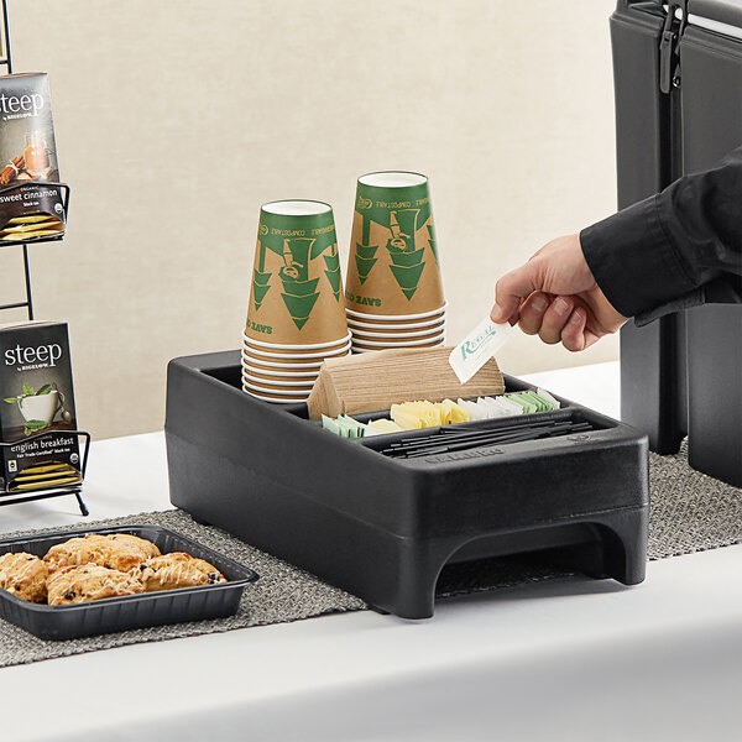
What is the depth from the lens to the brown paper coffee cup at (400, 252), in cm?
277.8
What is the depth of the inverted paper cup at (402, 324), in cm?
279.0
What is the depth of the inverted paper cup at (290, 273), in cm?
274.6
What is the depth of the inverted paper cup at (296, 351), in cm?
274.9
